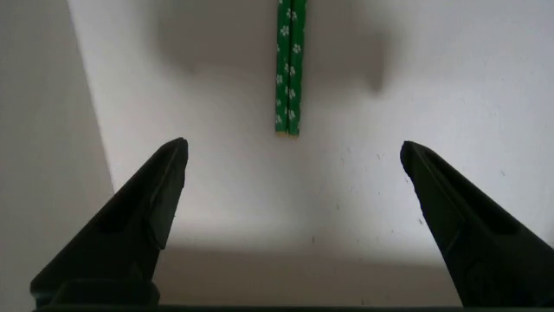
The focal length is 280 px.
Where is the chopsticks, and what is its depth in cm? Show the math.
Pixel: (290, 64)
Endpoints: (276, 67), (302, 68)
Apparent size = √((302 - 276)² + (68 - 67)²) = 26 px
Actual size ≈ 1.3 cm
Depth = focal length × actual size / apparent size = 280 × 1.3 / 26 = 14.0 cm
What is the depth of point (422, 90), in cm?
15.7
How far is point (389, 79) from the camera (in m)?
0.155
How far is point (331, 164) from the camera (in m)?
0.178
